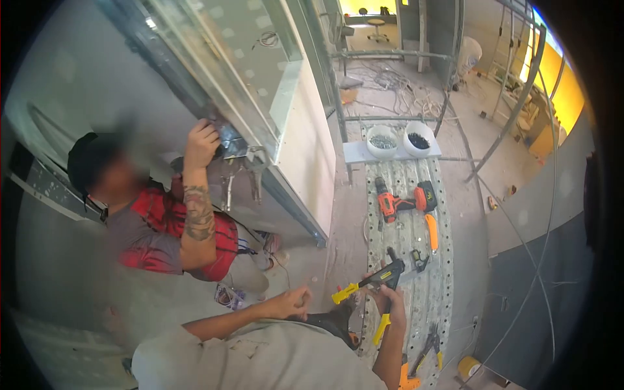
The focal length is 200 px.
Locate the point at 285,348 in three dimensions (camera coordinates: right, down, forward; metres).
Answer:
(-0.016, 0.265, 0.287)

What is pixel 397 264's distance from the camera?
45.4cm

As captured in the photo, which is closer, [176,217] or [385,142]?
[176,217]

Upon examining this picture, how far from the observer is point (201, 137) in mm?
399

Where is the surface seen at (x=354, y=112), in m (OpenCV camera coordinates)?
(0.637, -0.947, 1.895)

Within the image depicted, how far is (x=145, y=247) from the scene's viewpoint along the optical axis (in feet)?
1.409

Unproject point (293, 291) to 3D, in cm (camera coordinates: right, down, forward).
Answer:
(-0.3, 25.0, 51.4)

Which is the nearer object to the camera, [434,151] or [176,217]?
[176,217]

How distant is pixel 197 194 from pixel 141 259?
10.47 inches

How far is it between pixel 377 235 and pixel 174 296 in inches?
81.40

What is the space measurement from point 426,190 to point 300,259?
3.739ft

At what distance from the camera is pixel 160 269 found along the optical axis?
479 mm

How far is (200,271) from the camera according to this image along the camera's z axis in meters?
0.732

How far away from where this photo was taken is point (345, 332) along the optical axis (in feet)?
2.229

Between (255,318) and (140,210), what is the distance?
484 millimetres

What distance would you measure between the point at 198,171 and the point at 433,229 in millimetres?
824

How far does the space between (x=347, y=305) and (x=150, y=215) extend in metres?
1.285

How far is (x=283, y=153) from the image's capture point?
0.675 m

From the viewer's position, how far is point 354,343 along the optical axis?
2.019ft

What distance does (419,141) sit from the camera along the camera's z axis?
30.13 inches
